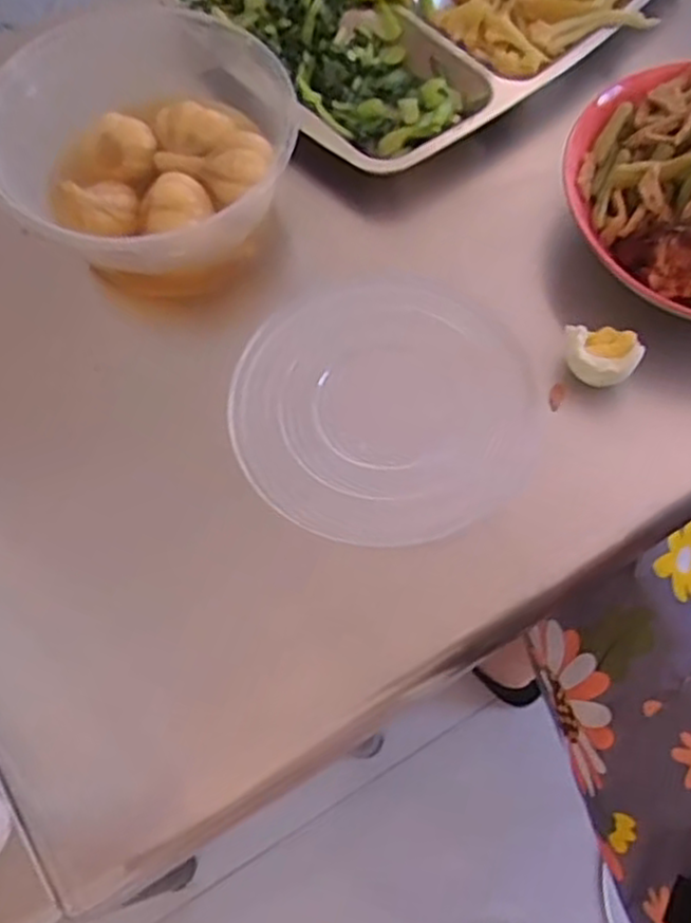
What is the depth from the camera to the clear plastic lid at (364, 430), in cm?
45.7
